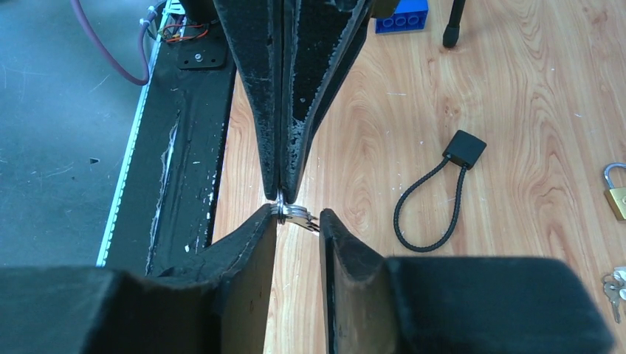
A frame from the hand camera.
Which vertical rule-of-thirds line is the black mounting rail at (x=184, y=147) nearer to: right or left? Left.
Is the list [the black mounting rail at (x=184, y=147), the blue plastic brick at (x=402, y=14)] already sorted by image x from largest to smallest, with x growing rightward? No.
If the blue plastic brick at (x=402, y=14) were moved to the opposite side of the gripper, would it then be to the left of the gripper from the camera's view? Yes.
